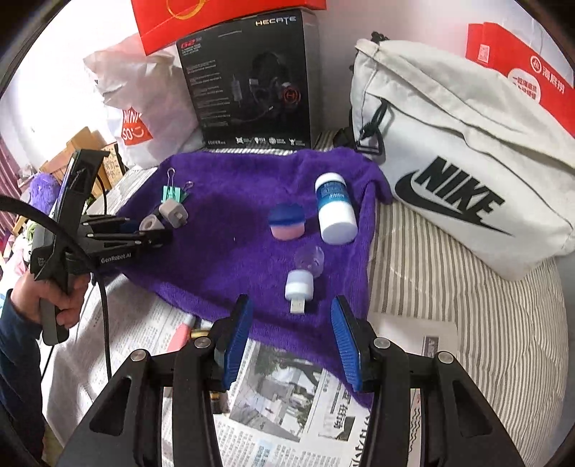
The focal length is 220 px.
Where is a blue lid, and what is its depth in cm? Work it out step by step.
Position in the image: (284, 214)
Edges: (268, 214), (304, 214)
Apparent size = 304 - 268 = 36 px
Actual size: about 3.4 cm
Distance from the camera = focal length * actual size / apparent size = 220 * 3.4 / 36 = 20.8 cm
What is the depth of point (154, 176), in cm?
29.9
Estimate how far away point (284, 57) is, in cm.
21.7
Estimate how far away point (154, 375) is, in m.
0.060
